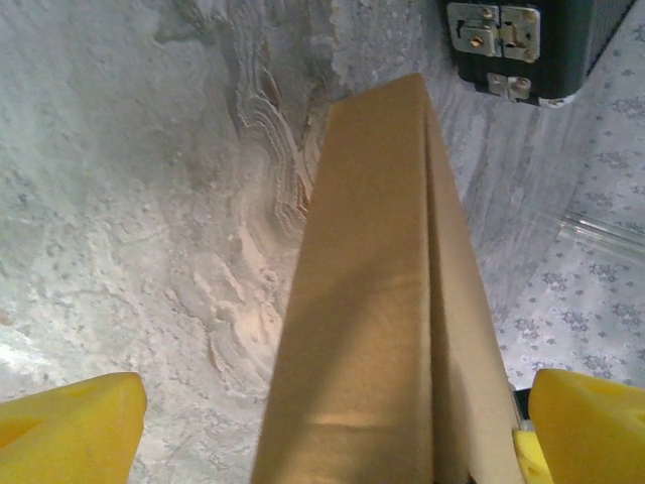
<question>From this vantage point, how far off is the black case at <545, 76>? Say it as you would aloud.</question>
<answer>Eighteen centimetres</answer>
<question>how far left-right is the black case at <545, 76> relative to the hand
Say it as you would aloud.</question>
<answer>Right by ten centimetres</answer>
